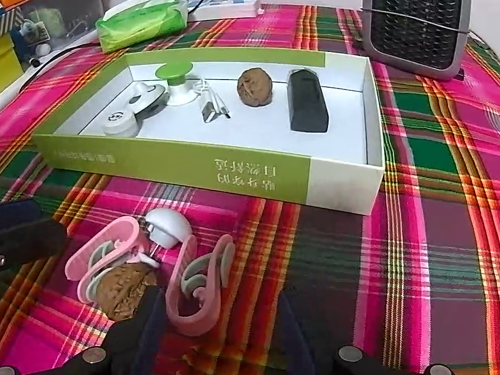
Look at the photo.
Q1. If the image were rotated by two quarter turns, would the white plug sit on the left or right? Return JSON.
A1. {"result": "right"}

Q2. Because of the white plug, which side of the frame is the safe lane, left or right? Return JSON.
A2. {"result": "right"}

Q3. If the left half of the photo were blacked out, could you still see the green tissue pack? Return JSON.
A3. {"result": "no"}

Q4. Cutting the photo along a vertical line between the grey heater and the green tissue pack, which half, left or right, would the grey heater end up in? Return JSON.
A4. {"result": "right"}

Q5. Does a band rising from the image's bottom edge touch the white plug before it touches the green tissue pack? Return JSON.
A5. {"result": "yes"}

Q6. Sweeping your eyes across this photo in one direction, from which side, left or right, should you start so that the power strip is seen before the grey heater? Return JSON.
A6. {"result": "left"}

